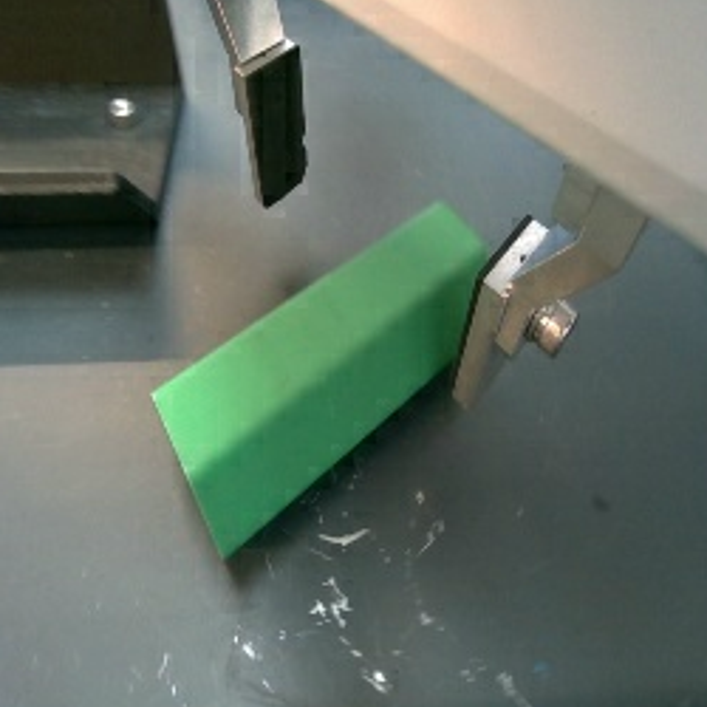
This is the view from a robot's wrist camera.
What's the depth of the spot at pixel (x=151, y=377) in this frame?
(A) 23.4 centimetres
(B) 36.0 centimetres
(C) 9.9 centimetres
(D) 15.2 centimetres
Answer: (D) 15.2 centimetres
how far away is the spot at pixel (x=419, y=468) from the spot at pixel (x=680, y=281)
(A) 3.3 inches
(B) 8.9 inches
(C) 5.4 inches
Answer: (C) 5.4 inches
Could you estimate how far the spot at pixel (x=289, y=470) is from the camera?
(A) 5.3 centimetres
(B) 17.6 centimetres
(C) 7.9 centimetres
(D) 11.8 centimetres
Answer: (D) 11.8 centimetres
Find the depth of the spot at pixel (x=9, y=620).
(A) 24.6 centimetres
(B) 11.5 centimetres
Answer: (B) 11.5 centimetres
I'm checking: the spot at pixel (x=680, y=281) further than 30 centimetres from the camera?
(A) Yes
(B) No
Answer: (B) No
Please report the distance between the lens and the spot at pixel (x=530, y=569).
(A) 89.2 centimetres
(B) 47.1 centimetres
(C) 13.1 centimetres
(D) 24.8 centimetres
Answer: (C) 13.1 centimetres
